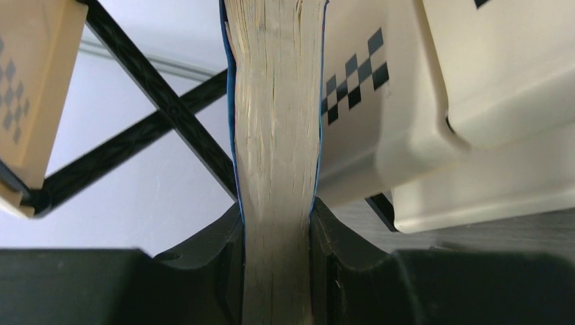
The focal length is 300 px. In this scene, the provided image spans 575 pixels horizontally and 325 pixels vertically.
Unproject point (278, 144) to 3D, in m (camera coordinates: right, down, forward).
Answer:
(-0.003, -0.006, 0.106)

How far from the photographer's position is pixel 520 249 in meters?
0.291

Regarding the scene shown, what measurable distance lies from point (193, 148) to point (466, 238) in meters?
0.321

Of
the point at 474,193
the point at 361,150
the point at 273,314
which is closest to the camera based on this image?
the point at 273,314

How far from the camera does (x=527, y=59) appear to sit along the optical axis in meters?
0.103

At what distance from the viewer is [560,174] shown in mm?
252

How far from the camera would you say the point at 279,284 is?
11.2 cm

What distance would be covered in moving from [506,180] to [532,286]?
0.317m

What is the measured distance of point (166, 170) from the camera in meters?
0.716

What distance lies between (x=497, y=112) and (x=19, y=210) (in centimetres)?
29.0

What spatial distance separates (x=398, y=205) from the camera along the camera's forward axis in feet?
1.307

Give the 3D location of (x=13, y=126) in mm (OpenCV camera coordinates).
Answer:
(-199, -26, 214)

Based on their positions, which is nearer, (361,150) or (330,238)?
(330,238)

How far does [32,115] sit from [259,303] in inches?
10.23

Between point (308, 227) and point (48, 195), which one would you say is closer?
point (308, 227)

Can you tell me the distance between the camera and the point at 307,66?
108mm

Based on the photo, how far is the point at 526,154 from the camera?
0.277m

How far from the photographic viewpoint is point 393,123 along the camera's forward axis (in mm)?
156

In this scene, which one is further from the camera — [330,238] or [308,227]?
[308,227]

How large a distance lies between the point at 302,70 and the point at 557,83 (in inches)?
3.26

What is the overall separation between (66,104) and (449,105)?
2.479 feet

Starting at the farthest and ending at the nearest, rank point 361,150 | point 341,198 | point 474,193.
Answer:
point 474,193, point 341,198, point 361,150

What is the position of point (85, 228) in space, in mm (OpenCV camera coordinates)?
(-426, 139, 622)
